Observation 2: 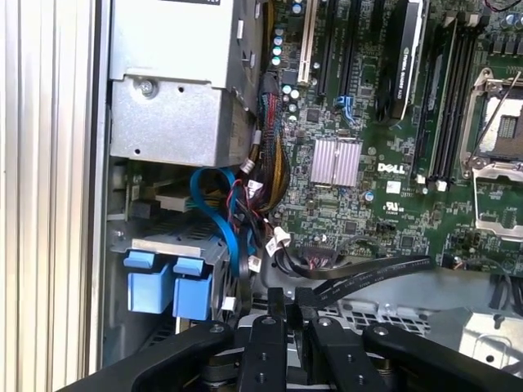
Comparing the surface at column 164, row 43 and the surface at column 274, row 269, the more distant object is the surface at column 274, row 269.
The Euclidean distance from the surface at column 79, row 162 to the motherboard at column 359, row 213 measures 24.7 cm.
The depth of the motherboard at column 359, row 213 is 32.1 cm.
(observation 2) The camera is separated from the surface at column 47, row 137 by 17.6 cm.
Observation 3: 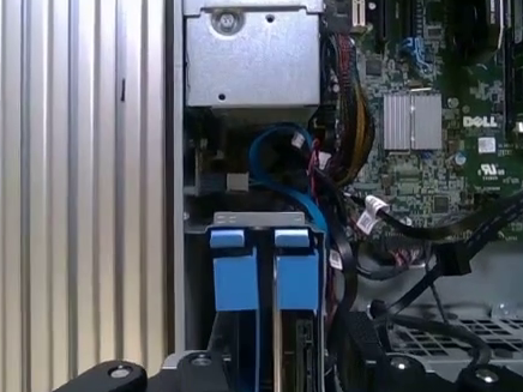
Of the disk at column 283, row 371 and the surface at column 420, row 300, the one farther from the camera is the surface at column 420, row 300.
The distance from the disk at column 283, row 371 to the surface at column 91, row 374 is 15.1 cm.
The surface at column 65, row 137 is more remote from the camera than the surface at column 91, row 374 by 28.1 cm.
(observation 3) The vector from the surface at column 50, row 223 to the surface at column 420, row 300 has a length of 30.4 cm.
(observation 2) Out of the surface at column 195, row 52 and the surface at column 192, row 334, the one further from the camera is the surface at column 195, row 52.
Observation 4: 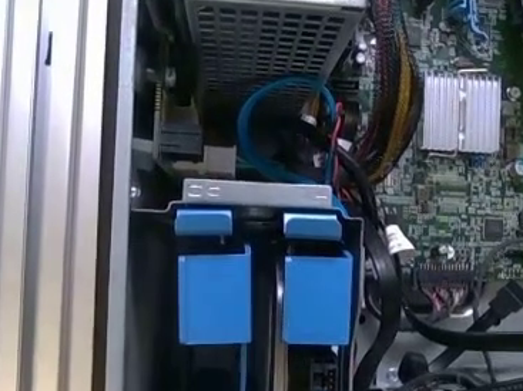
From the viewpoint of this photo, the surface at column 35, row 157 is 31.9 cm away.
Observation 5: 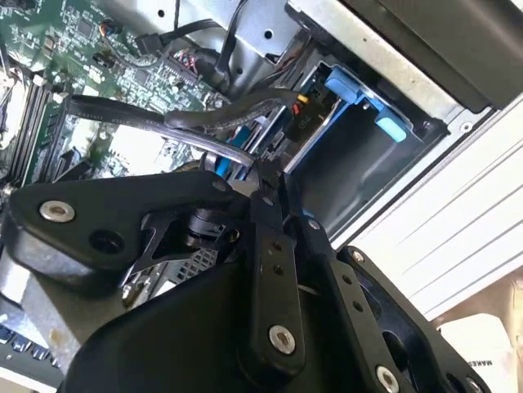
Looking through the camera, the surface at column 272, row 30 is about 19.6 cm away.
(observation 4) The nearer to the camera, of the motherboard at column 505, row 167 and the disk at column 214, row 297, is the disk.
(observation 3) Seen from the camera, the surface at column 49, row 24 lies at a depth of 38.3 cm.
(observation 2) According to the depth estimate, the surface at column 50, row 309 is 19.0 cm from the camera.
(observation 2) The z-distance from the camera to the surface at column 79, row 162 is 17.7 cm.
